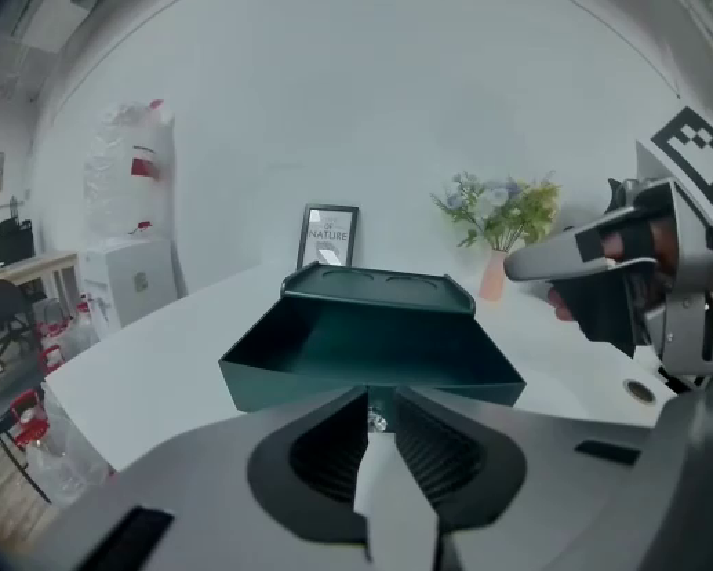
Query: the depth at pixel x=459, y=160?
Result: 488 mm.
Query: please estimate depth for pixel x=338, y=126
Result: 504 mm.
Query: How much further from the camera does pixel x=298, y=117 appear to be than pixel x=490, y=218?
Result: 123 mm.
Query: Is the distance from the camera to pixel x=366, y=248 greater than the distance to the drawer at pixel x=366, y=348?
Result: Yes.
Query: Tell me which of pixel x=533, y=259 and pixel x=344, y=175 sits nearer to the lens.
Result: Pixel x=533, y=259.
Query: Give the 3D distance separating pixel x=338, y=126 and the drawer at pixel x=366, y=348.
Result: 586 mm.
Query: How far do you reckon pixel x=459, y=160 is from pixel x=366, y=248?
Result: 372 mm.
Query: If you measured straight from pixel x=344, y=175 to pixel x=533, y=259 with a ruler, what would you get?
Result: 545 mm.
